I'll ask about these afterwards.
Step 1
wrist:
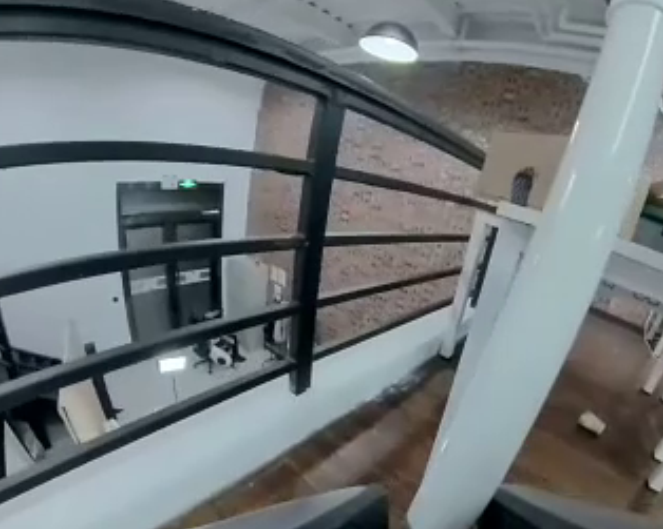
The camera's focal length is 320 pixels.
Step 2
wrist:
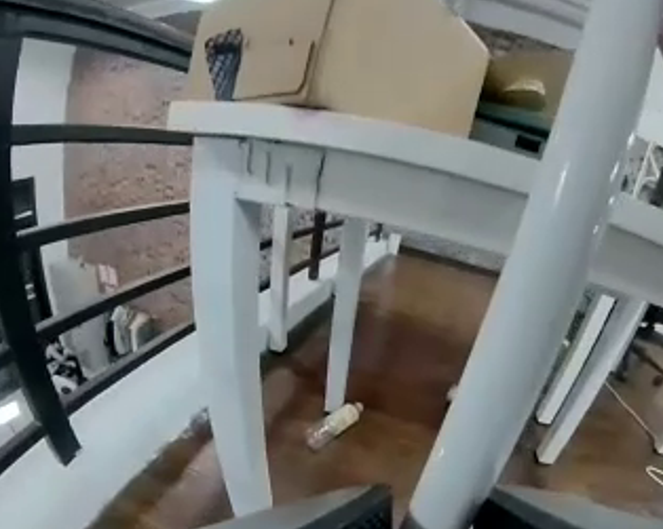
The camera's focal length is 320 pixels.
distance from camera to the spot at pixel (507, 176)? That's 0.19 metres.
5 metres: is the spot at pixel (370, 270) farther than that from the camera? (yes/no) No
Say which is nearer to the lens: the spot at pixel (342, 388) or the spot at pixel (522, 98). Closer: the spot at pixel (522, 98)
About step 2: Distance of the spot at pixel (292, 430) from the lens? I'd estimate 0.88 metres.
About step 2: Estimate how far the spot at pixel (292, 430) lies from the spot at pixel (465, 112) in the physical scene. roughly 0.91 metres
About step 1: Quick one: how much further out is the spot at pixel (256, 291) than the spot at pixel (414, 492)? That's about 5.64 metres.
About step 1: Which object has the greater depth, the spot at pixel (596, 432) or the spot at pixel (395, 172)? the spot at pixel (395, 172)
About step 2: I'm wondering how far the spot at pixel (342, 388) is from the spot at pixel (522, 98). It comes to 0.87 metres.
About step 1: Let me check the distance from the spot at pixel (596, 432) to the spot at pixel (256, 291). Around 6.02 metres, point to point.
